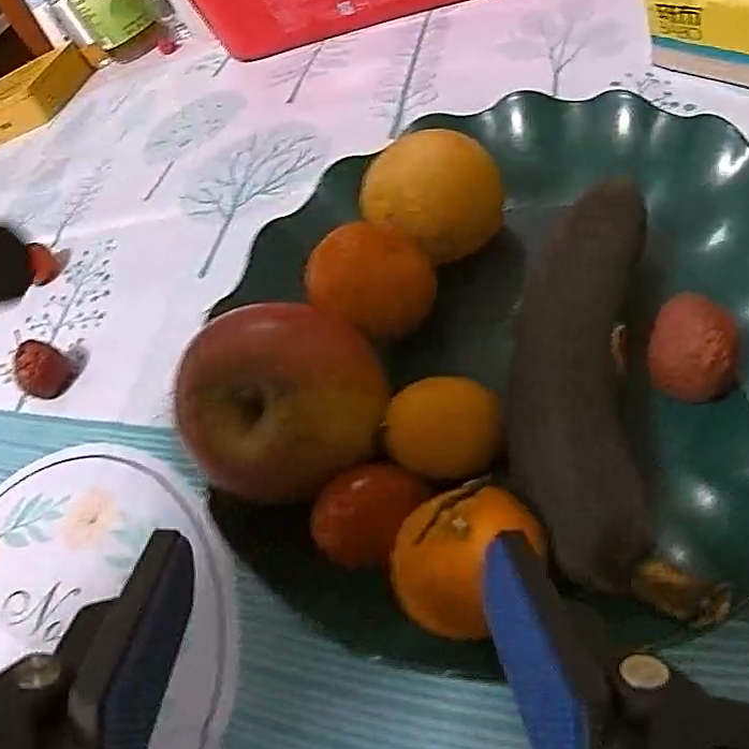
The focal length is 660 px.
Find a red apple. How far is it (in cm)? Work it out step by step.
Pixel: (277, 397)
Edges: (191, 457), (365, 339)
Span in pixels = sqrt((365 - 191)^2 + (457 - 339)^2) = 210 px
Physical span: about 6.4 cm
Depth = focal length * physical span / span in pixels = 660 * 6.4 / 210 = 20.1 cm
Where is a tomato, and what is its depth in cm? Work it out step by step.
Pixel: (365, 512)
Edges: (330, 561), (398, 465)
Span in pixels = sqrt((398 - 330)^2 + (561 - 465)^2) = 118 px
Physical span: about 3.4 cm
Depth = focal length * physical span / span in pixels = 660 * 3.4 / 118 = 19.0 cm
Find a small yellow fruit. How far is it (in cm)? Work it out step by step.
Pixel: (443, 426)
Edges: (383, 430), (502, 430)
Span in pixels = 502 - 383 = 119 px
Physical span: about 3.5 cm
Depth = focal length * physical span / span in pixels = 660 * 3.5 / 119 = 19.4 cm
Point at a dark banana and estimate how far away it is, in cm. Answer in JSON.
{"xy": [583, 386], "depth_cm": 17.6}
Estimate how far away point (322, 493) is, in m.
0.19
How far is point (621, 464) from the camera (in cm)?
16.3
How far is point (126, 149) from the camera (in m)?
0.48
